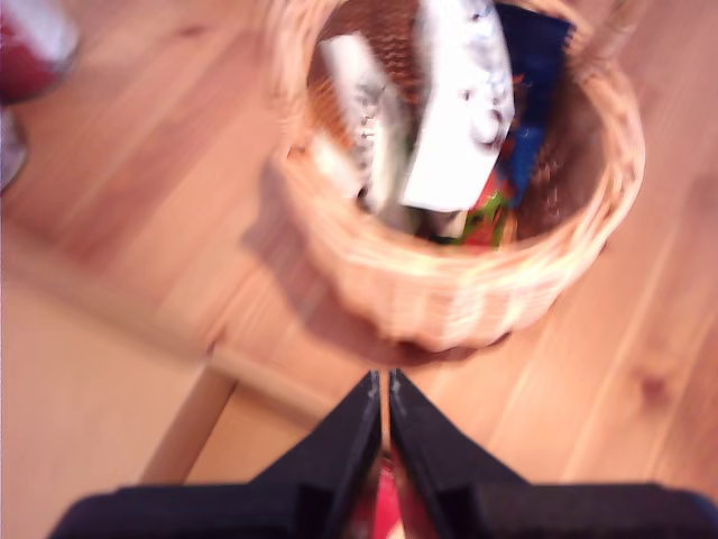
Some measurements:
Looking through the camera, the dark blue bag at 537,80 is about 12in away.
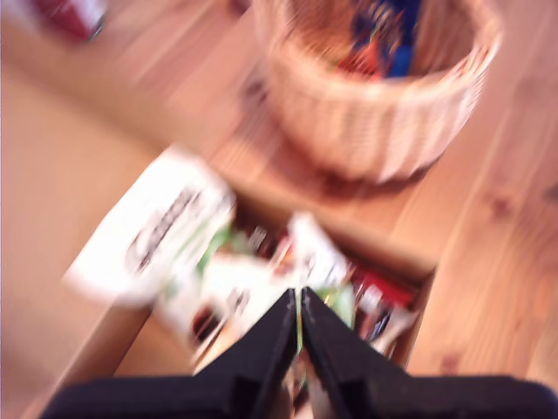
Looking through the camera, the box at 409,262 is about 12in away.
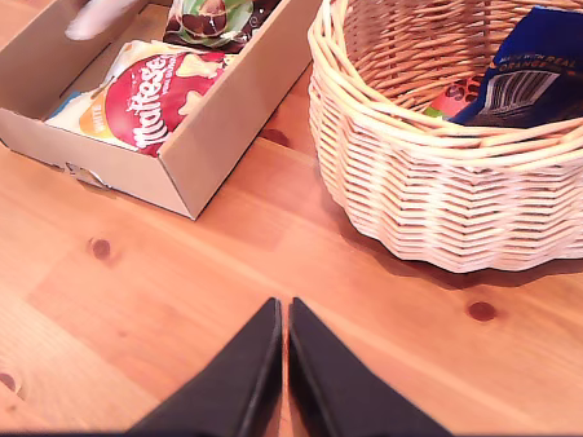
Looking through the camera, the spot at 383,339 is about 13in away.
